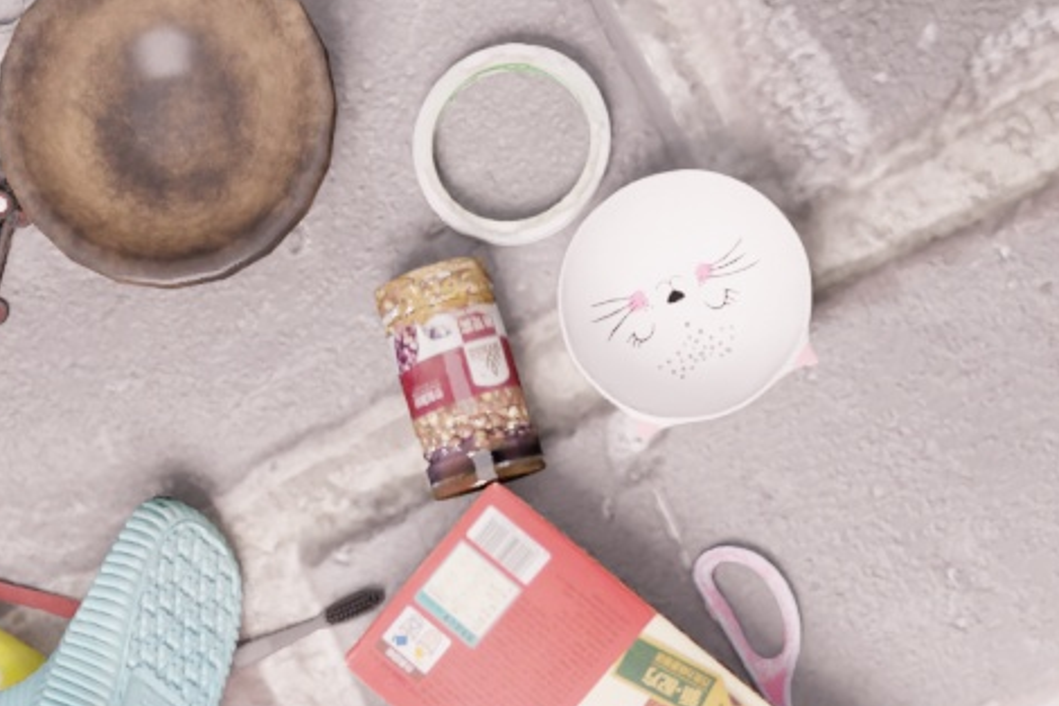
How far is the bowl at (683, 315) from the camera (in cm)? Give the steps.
Edge pixels: (683, 168), (683, 425)
Real size: about 12.1 cm
Size in pixels = 425 - 168 = 257 px
Focal length: about 2070 px
Depth = focal length * real size / size in pixels = 2070 * 12.1 / 257 = 97.5 cm
